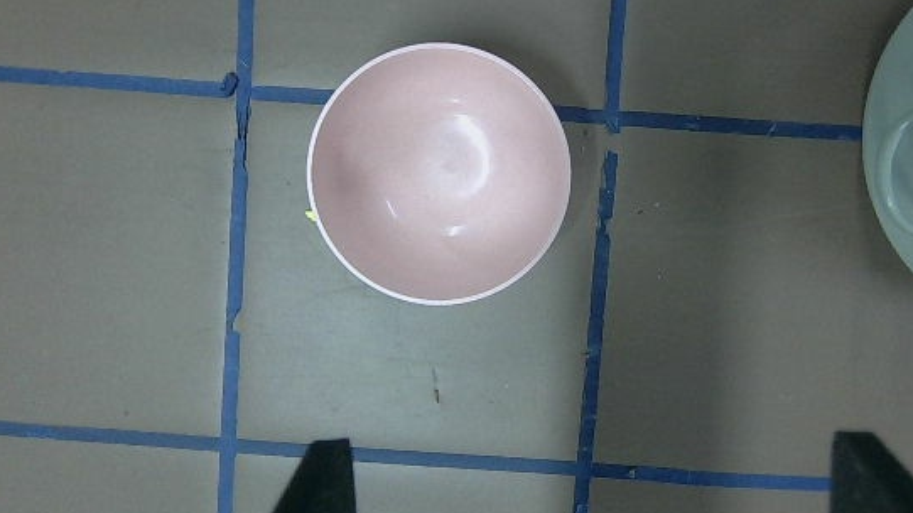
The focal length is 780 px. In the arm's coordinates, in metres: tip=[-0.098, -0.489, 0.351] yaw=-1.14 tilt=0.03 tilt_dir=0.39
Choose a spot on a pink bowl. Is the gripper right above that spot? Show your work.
Pink bowl: at (441, 157)
Going straight down, the gripper lands at: (547, 236)
Error right in the image: about -0.066 m
Error up in the image: about 0.043 m
Image right, in the arm's axes = (cos(yaw), sin(yaw)) = (cos(-1.14), sin(-1.14)) = (0.418, -0.909)
Image up, in the arm's axes = (-sin(yaw), cos(yaw)) = (0.909, 0.418)
Move = error right * image right + error up * image up = -0.066 * (0.418, -0.909) + 0.043 * (0.909, 0.418) = (0.011, 0.078) m
Goal = tip + move = (-0.098, -0.489) + (0.011, 0.078) = (-0.087, -0.411) m
Length of the move = sqrt(0.011^2 + 0.078^2) = 0.079 m
Lined up (within 0.02 m)? 0.079 >= 0.02, so no
